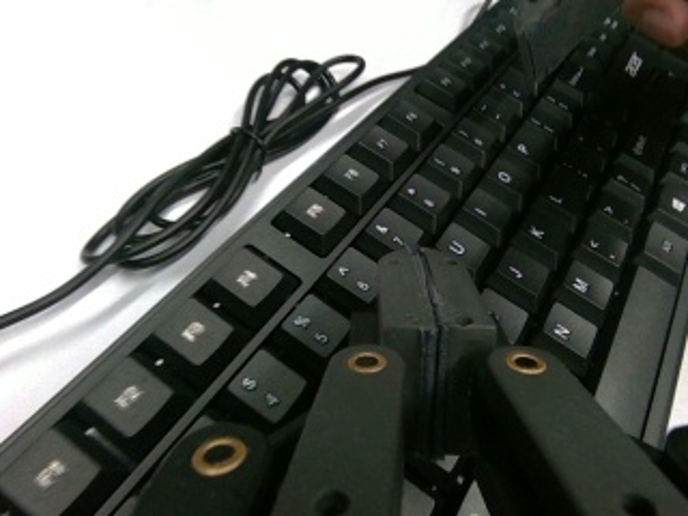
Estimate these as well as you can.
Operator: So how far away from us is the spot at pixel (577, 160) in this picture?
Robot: 17.1 cm
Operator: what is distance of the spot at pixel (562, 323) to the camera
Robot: 13.0 cm
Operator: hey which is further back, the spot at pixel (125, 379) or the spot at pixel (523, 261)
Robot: the spot at pixel (523, 261)
